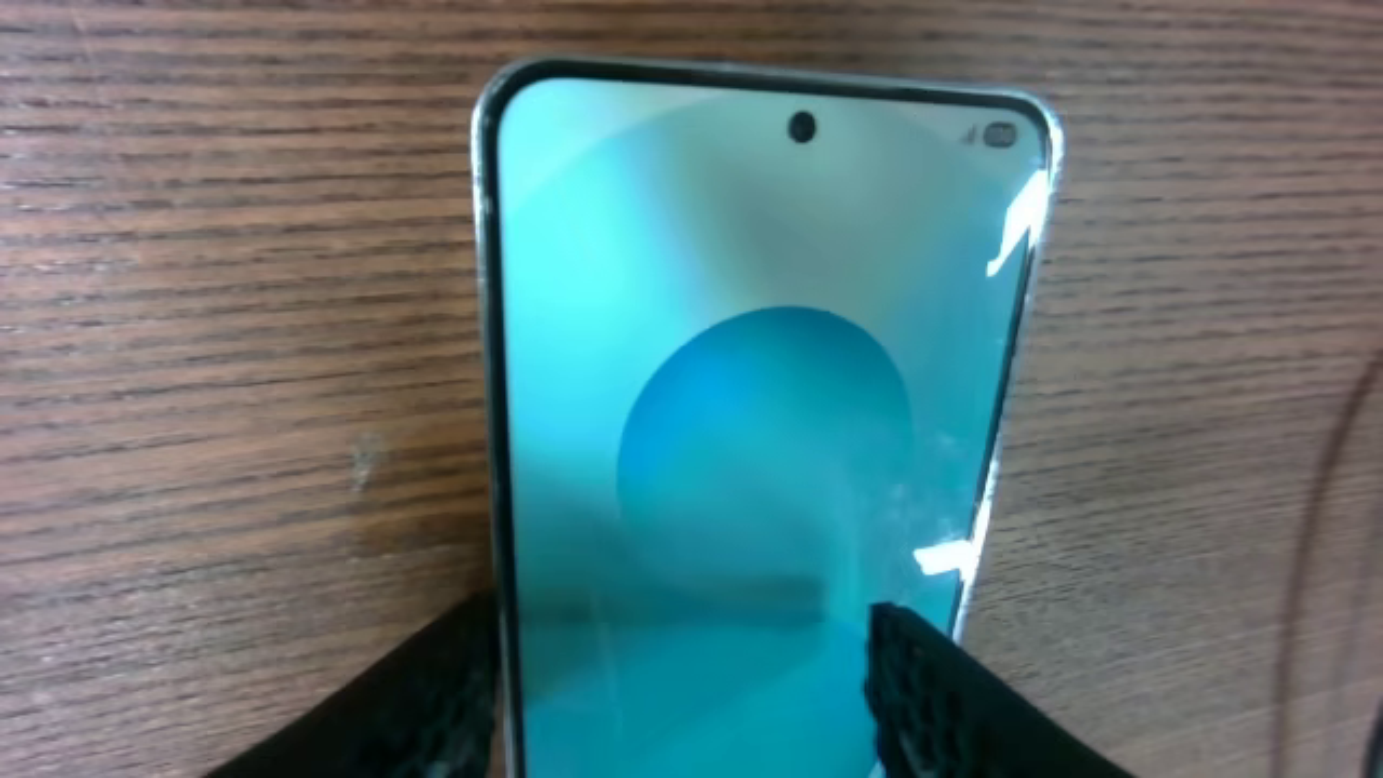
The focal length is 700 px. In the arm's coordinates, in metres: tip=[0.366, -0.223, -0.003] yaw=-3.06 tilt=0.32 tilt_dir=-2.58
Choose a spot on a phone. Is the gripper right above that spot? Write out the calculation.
Phone: at (761, 227)
Spot straight below the gripper: (684, 635)
Error right in the image ≈ 0.008 m
Error up in the image ≈ 0.054 m
Image right, in the arm's axes = (cos(yaw), sin(yaw)) = (cos(-3.06), sin(-3.06)) = (-0.997, -0.082)
Image up, in the arm's axes = (-sin(yaw), cos(yaw)) = (0.082, -0.997)
Move = error right × image right + error up × image up = 0.008 × (-0.997, -0.082) + 0.054 × (0.082, -0.997) = (-0.004, -0.054) m
New position = tip + move = (0.366, -0.223) + (-0.004, -0.054) = (0.362, -0.277) m
Length of the move = √((-0.004)² + (-0.054)²) = 0.054 m
Lined up (within 0.02 m)? 0.054 ≥ 0.02, so no
